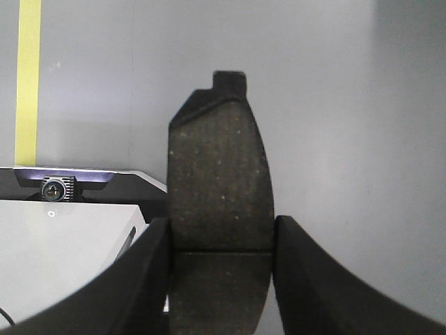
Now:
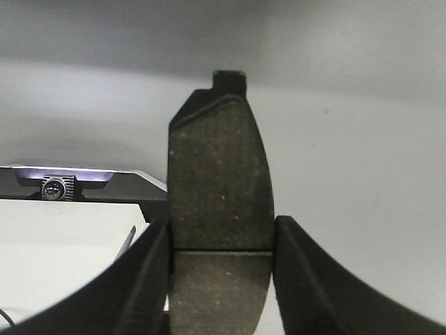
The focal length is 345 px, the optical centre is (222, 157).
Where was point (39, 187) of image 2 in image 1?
[39, 188]
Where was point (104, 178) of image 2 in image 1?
[104, 179]
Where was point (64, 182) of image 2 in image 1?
[64, 183]
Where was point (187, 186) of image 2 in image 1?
moved
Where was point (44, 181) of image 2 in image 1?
[44, 182]
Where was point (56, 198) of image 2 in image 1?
[56, 199]
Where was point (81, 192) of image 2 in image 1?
[81, 193]
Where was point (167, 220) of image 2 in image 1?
on the gripper
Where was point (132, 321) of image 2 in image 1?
on the gripper
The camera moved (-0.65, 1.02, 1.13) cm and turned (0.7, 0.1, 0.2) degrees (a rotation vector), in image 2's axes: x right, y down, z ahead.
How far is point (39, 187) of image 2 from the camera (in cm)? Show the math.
In image 1: (39, 188)
Lens distortion: small
With the camera's turn undone = (39, 188) rotated by (-0.7, -0.1, -0.2) degrees = (38, 193)
Disparity in y = 193 - 187 = 6 px, too small to triangulate
Estimated depth: about 77.5 cm
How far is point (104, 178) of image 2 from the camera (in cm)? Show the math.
In image 1: (104, 179)
Lens distortion: small
With the camera's turn undone = (104, 179) rotated by (-0.7, -0.1, -0.2) degrees = (103, 184)
Disparity in y = 184 - 178 = 6 px, too small to triangulate
Estimated depth: about 79.5 cm
